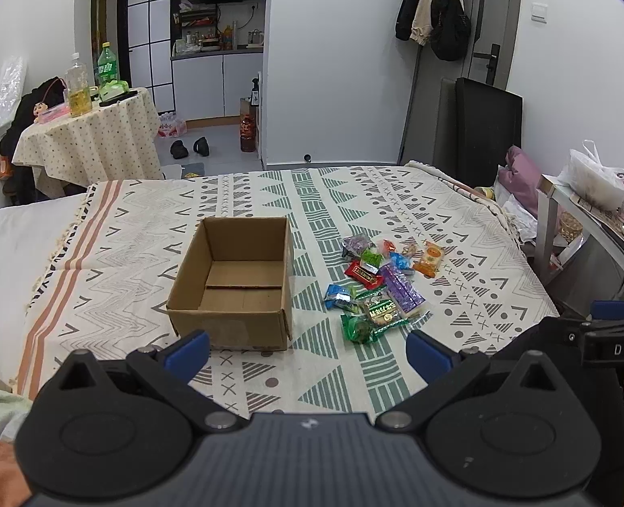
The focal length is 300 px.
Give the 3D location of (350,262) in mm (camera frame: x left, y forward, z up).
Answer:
(-75, 585, -18)

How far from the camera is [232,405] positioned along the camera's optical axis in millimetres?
353

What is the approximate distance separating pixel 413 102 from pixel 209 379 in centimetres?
192.9

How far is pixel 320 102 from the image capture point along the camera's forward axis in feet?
5.41

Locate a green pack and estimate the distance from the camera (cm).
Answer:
[357,328], 42.6 cm

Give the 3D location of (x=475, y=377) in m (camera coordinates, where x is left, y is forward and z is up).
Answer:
(-0.049, 0.074, -0.037)

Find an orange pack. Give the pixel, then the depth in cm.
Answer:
[432,258], 57.6 cm

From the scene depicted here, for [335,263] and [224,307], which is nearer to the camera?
[224,307]

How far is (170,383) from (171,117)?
2891 mm

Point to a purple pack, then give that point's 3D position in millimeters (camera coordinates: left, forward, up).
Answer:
[401,288], at (-154, 497, -60)

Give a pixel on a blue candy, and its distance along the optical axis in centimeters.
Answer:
(337,296), 47.9 centimeters

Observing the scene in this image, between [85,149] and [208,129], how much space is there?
80.50 inches

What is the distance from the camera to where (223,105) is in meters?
2.57

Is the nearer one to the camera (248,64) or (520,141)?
(520,141)

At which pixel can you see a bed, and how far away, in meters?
(111,250), 0.578 meters

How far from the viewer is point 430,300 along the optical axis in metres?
0.51

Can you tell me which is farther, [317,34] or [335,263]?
[317,34]

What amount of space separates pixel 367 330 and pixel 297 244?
255 mm

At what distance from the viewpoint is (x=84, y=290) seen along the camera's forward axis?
0.48 metres

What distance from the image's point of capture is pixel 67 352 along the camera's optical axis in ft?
1.15

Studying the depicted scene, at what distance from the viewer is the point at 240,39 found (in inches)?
99.02

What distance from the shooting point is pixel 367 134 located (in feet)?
6.06

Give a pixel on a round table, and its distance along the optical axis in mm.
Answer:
[87, 137], 717 mm
